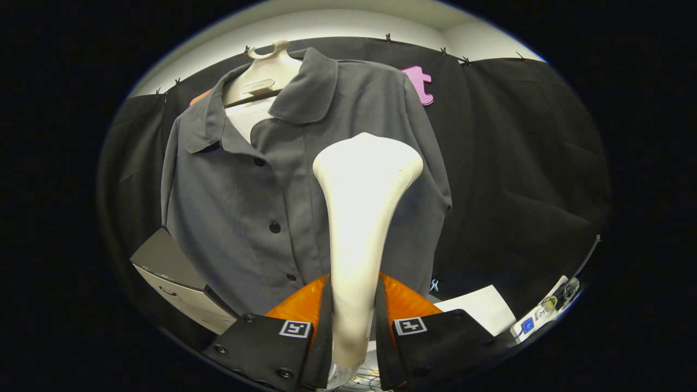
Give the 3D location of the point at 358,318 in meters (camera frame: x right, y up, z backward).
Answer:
(0.003, -0.098, -0.095)

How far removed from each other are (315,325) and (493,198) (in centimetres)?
103.6

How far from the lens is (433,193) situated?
0.210 metres

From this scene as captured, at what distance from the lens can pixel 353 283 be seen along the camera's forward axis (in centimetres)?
10.4

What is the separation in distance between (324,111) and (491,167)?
0.943 m

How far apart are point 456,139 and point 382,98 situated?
0.819m

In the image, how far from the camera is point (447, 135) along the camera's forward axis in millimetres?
794

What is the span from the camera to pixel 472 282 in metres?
0.862

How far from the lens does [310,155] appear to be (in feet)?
0.606

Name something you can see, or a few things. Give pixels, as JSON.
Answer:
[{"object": "white garment steamer", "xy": [362, 217]}, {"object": "grey shirt", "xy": [245, 207]}, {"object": "hanger", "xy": [266, 71]}]

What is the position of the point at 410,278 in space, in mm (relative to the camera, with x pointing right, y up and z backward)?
(87, -140, -229)

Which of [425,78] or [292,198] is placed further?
[425,78]

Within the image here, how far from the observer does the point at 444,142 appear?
816 millimetres

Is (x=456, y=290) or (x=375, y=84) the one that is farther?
(x=456, y=290)

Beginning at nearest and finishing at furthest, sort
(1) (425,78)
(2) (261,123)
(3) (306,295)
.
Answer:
(3) (306,295), (2) (261,123), (1) (425,78)

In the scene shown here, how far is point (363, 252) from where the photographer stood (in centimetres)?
11.1

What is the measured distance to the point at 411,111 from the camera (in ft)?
0.643
